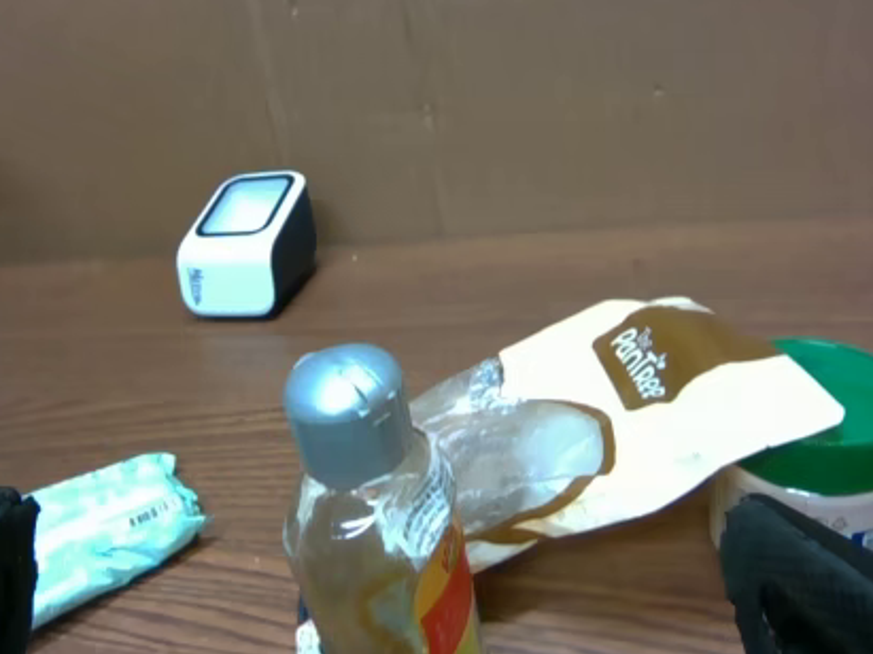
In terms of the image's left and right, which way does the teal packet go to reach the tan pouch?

Right.

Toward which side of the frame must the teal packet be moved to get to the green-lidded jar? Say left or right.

Right.

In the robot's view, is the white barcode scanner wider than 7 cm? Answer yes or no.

Yes.

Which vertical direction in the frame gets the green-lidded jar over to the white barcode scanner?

Up.

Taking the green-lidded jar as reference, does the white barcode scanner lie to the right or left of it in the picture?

Left.

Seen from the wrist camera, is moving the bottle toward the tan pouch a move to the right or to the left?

Right.

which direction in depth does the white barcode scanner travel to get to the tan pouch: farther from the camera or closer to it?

Closer.

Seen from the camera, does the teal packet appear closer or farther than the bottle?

Farther.

